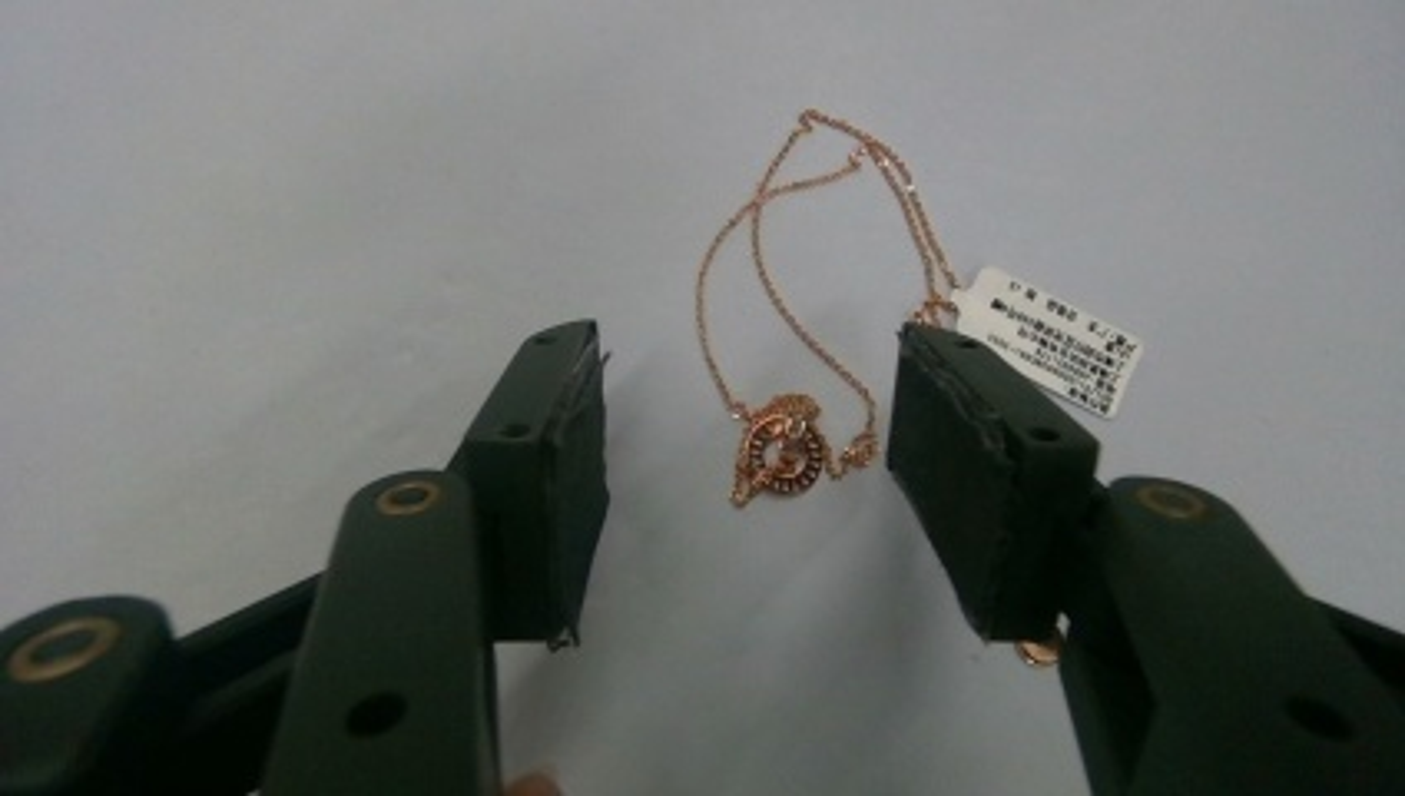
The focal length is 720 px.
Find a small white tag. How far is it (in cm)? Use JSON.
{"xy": [1075, 356], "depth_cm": 12.0}
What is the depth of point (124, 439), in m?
0.11
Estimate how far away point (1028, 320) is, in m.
0.12
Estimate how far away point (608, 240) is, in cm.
12.4
